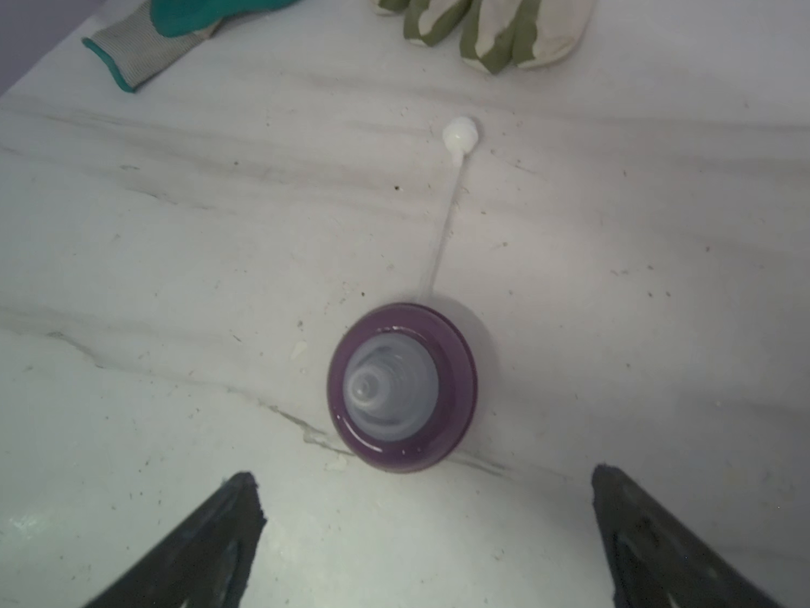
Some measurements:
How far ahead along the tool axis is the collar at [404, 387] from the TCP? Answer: The along-axis distance from the fingertips to the collar at [404, 387] works out to 4.9 centimetres.
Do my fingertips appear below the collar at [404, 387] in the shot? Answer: Yes.
